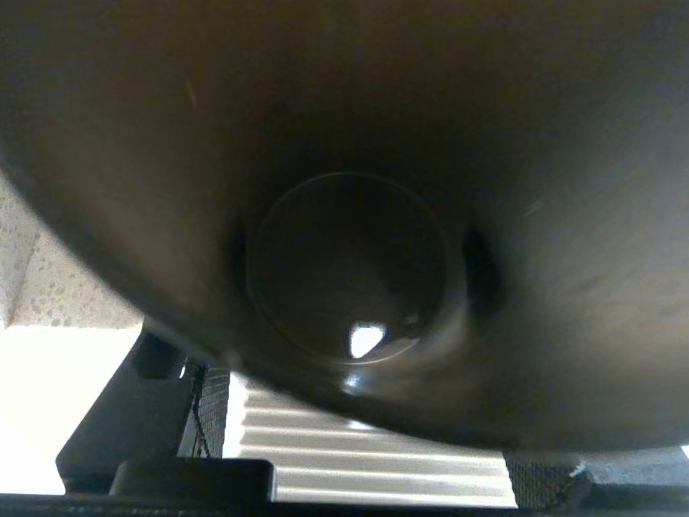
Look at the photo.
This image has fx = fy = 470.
| depth of the spot at pixel (12,459) (cm) | 18 |
| the spot at pixel (34,281) / the spot at pixel (34,380) distance (cm) | 5 |
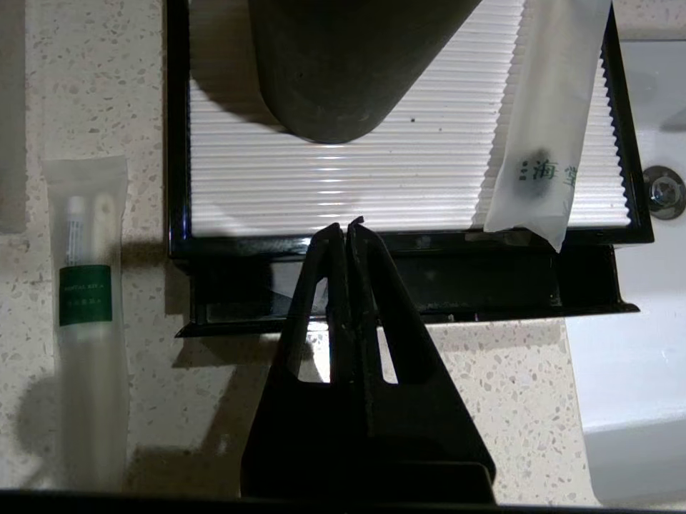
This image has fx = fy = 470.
| depth of the spot at pixel (289,134) (cm) | 20 |
| the spot at pixel (234,445) / the spot at pixel (289,134) distance (cm) | 16 |
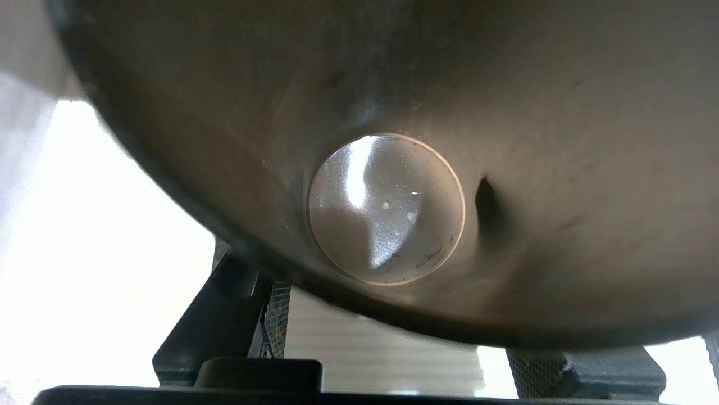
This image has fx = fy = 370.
| depth of the spot at pixel (98,316) (cm) | 20 |
| the spot at pixel (98,316) / the spot at pixel (84,355) distance (cm) | 2 |
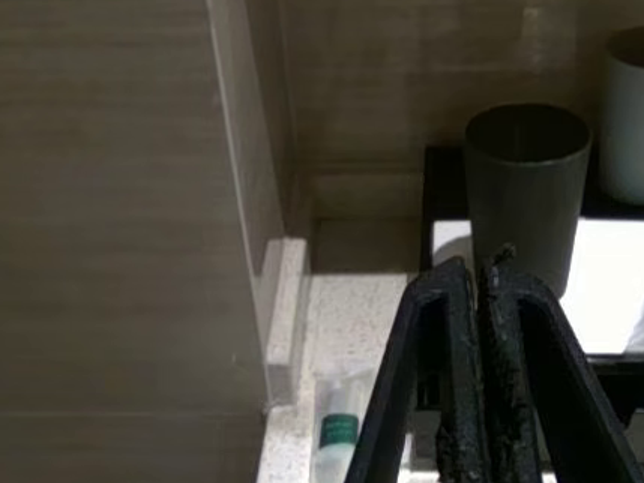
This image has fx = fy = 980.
| depth of the spot at pixel (125,225) (cm) | 57 |
| the spot at pixel (410,78) / the spot at pixel (125,225) distance (cm) | 30 |
